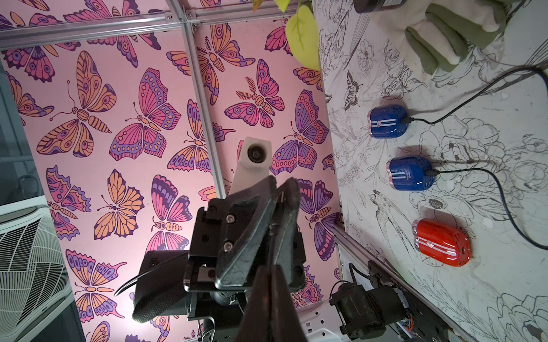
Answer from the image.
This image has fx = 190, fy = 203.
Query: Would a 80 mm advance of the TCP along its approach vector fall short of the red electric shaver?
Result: yes
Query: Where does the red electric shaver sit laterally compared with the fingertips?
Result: 248 mm to the right
